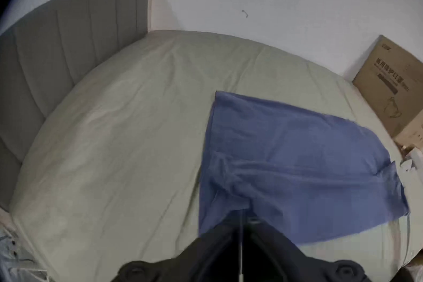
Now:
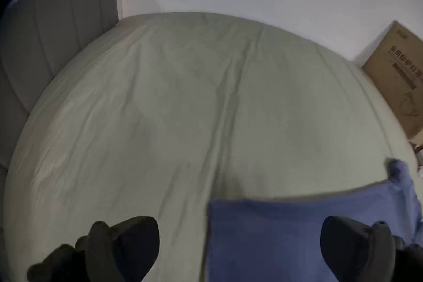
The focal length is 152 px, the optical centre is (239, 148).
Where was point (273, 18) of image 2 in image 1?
[272, 40]
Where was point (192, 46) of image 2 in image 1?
[209, 58]
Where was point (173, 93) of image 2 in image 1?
[198, 83]
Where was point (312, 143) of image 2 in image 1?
[283, 115]
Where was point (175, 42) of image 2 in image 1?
[198, 55]
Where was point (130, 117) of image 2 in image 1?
[172, 91]
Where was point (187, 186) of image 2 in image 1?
[205, 123]
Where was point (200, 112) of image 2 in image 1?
[215, 93]
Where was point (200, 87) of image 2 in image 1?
[215, 82]
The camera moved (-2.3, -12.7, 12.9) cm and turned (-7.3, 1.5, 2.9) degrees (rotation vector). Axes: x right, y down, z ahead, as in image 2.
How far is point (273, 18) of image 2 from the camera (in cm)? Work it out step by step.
In image 1: (272, 40)
Lens distortion: too large to triangulate
Depth ~ 56.8 cm
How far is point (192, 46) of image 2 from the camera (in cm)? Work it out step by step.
In image 1: (209, 58)
Lens distortion: too large to triangulate
Depth ~ 31.2 cm
